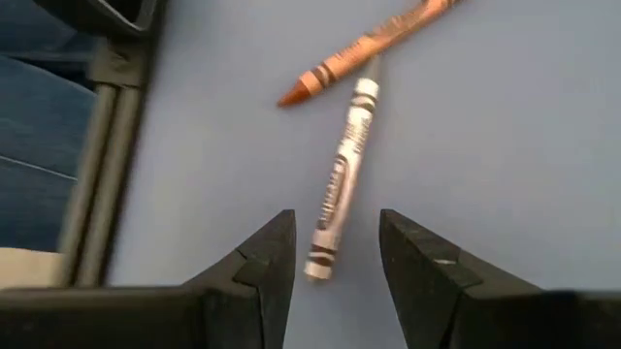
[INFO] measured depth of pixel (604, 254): 11.2 centimetres
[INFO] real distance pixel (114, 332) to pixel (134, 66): 13.4 centimetres
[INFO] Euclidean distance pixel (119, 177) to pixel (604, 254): 19.1 centimetres
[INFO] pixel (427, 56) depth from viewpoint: 13.0 centimetres
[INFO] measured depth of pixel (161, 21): 14.6 centimetres
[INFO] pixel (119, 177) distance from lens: 13.7 centimetres
